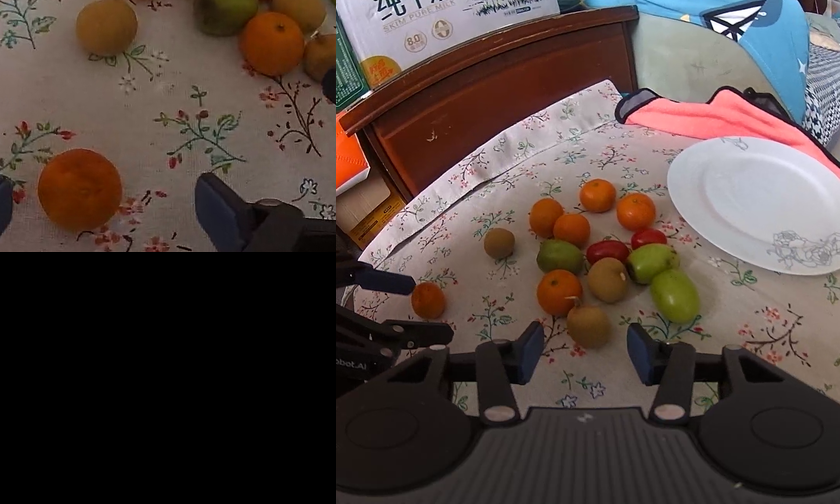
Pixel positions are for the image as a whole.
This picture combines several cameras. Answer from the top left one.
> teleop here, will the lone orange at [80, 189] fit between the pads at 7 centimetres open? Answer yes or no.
Yes.
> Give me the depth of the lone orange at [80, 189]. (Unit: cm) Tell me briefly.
From the viewpoint of this photo, the lone orange at [80, 189] is 15.2 centimetres away.
